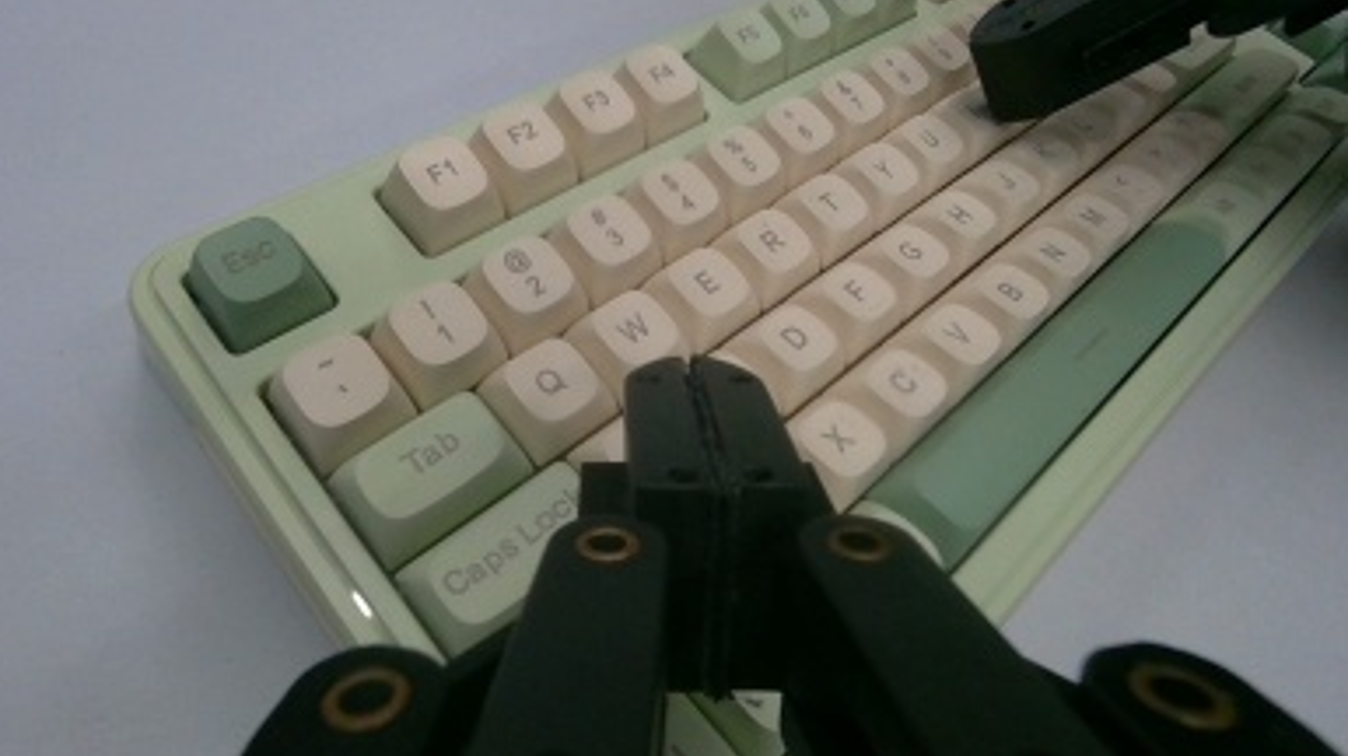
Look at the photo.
### Tell me the width of the key @ column 439, row 194 in the real world. Reply in plain English.
That'd be about 1.9 cm.

### Length of the straight line joining the keyboard @ column 761, row 201 and the key @ column 439, row 194? Reply in plain English.
Best guess: 6.7 cm.

